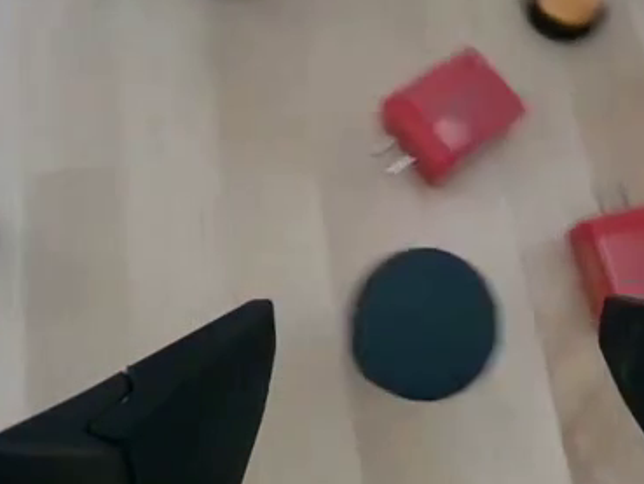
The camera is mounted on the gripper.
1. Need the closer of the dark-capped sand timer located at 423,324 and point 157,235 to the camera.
the dark-capped sand timer located at 423,324
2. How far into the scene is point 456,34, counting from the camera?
around 302 mm
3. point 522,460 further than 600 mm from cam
no
